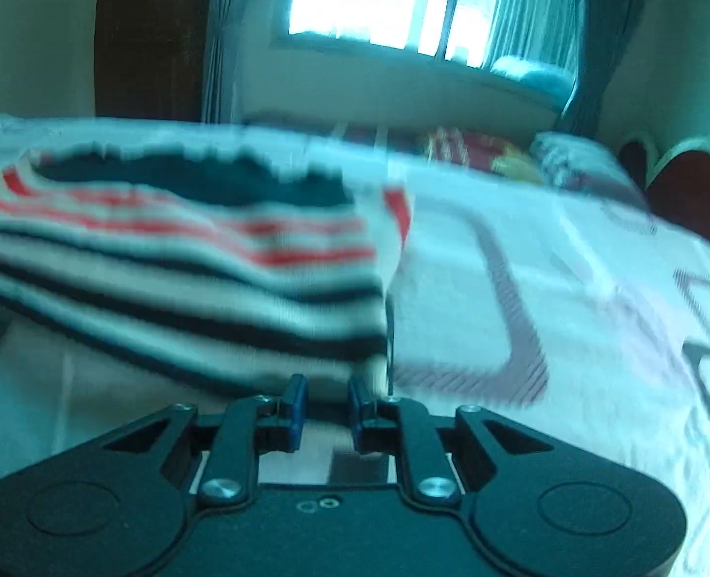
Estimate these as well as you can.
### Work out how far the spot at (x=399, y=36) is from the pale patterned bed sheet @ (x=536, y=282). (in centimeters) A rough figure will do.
188 cm

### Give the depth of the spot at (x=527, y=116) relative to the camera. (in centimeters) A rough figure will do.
167 cm

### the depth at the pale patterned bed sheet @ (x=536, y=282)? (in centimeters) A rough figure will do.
30 cm

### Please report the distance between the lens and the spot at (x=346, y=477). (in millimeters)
135 mm

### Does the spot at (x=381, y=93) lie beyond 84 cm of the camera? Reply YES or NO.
YES

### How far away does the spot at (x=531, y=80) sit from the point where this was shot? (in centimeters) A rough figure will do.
177 cm

